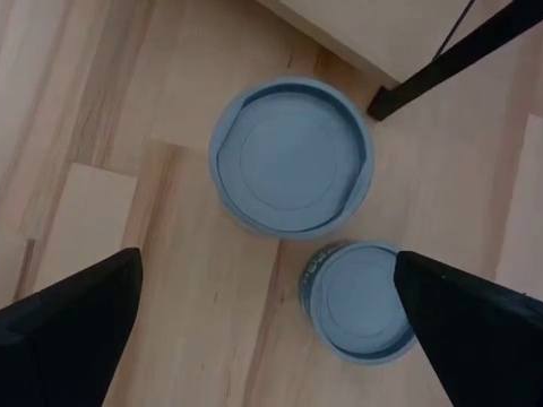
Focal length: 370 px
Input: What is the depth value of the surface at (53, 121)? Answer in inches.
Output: The depth is 8.5 inches.
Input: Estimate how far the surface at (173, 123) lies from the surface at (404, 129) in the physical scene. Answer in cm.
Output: My estimate is 14.8 centimeters.
